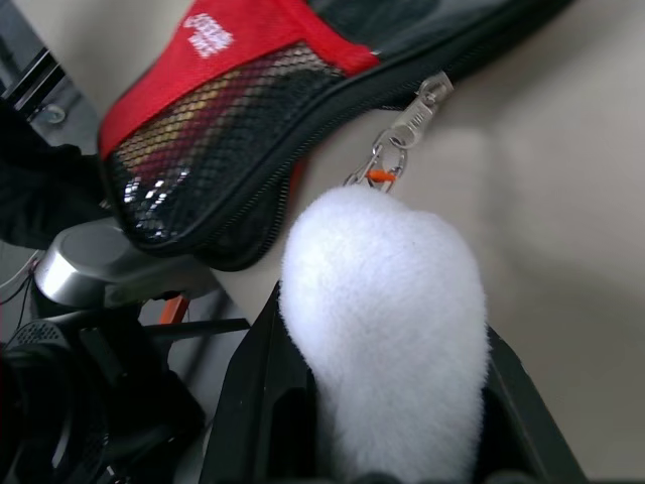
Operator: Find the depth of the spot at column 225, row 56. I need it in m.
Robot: 0.170
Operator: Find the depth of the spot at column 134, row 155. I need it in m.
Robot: 0.187
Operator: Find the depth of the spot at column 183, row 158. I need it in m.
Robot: 0.174
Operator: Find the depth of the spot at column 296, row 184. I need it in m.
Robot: 0.182
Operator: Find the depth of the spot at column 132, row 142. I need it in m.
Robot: 0.189
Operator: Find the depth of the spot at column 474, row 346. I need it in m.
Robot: 0.063
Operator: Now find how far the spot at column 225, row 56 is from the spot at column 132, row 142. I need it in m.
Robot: 0.062
